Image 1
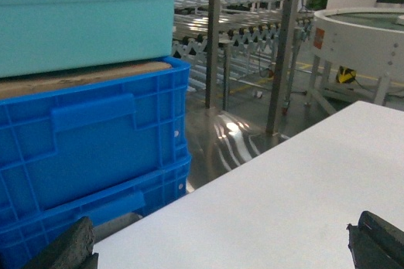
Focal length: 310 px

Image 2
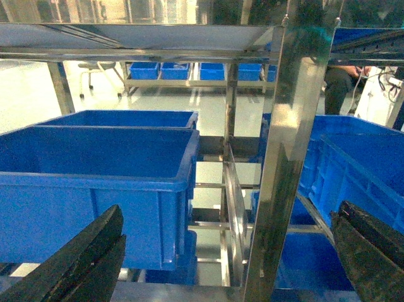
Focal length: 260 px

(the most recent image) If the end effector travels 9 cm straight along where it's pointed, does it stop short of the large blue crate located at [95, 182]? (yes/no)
Yes
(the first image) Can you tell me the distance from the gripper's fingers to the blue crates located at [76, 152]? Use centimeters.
34.9 cm
